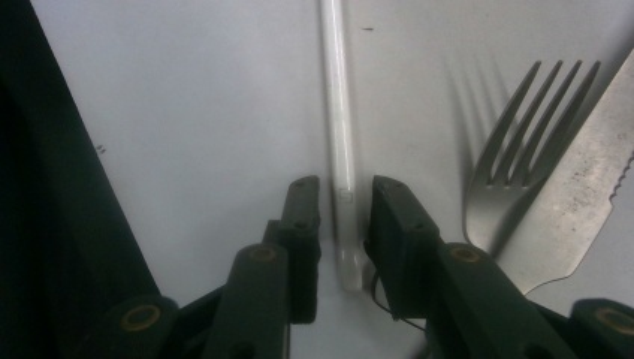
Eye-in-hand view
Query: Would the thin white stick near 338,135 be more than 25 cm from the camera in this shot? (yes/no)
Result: No
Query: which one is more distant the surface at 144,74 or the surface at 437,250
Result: The surface at 144,74
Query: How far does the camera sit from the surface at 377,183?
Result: About 10 cm
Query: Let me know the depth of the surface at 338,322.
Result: About 11 cm
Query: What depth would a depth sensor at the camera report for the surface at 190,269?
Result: About 11 cm
